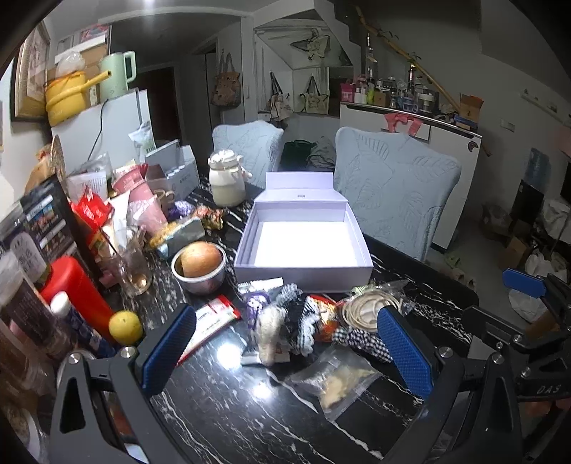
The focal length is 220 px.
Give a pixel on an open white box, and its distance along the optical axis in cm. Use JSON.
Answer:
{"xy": [303, 246], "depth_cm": 45.2}

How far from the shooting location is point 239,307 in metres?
0.339

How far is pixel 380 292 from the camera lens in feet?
0.962

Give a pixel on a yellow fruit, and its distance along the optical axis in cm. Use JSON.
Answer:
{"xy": [125, 327], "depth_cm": 24.4}

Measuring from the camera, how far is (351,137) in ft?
2.202

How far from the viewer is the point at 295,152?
211.2cm

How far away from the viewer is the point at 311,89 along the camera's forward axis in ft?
6.923

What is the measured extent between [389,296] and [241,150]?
2.518ft

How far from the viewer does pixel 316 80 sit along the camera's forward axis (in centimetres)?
208.7

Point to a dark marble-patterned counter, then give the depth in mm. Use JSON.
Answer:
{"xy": [228, 410], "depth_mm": 203}

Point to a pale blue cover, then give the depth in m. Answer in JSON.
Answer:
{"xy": [396, 186], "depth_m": 0.616}

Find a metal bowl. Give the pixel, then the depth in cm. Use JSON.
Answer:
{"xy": [202, 281], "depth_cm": 31.7}

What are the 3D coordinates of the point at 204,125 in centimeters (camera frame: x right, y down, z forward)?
(-122.0, -177.0, 283.7)

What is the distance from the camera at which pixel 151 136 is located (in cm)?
62.5

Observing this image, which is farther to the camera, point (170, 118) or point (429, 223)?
point (170, 118)

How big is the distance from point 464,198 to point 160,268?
1764 mm

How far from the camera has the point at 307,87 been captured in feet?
6.887

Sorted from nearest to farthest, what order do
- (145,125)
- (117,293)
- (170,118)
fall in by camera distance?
(117,293), (145,125), (170,118)

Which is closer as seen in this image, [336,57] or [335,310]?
[335,310]

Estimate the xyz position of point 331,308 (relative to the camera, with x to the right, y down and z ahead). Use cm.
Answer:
(6.5, 9.4, 29.2)

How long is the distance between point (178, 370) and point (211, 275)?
0.157 meters

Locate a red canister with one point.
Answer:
[77, 293]

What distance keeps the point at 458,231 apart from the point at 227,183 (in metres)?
1.952
